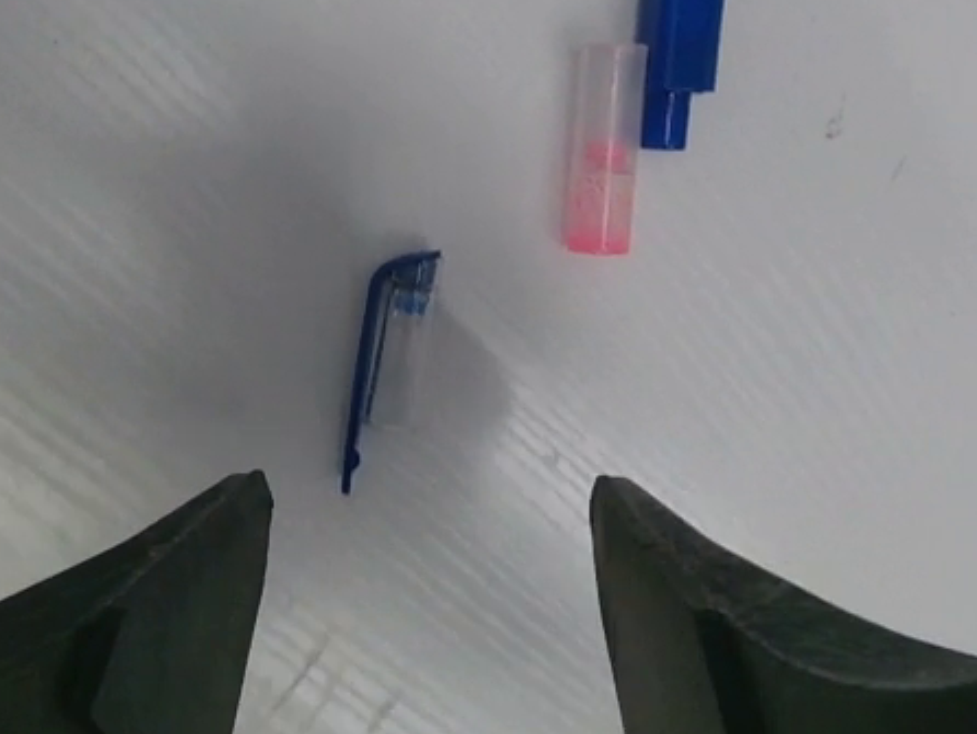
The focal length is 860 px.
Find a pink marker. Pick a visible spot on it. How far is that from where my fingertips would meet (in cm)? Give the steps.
Where the fingertips would meet: at (428, 491), depth ~ 14.9 cm
Pink marker: at (610, 95), depth ~ 16.4 cm
Ahead = object depth - fingertip depth = 16.4 - 14.9 = 1.5 cm
Right of the fingertips ~ 3.4 cm
Down from the fingertips ~ -7.4 cm
Total distance = sqrt(ahead**2 + right**2 + down**2) = sqrt(1.5**2 + 3.4**2 + (-7.4)**2) = 8.3 cm
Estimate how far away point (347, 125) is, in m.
0.16
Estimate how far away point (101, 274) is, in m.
0.15
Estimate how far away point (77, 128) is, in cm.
14.8
